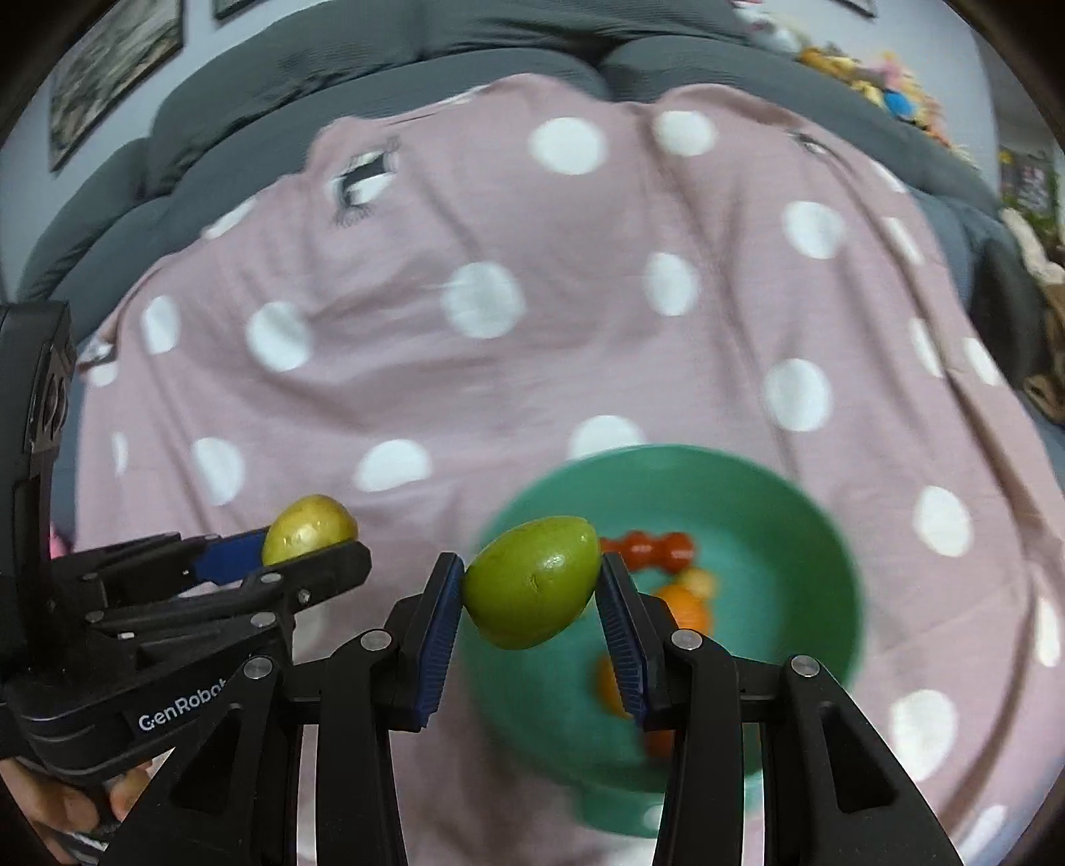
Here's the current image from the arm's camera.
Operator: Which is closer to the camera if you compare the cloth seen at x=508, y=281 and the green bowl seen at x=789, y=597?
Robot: green bowl
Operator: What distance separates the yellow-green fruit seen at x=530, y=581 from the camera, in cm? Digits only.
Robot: 10.1
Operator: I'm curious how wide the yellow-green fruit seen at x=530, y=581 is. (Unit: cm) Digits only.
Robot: 4.2
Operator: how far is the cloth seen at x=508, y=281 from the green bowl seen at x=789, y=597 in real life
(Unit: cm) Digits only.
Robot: 33.5
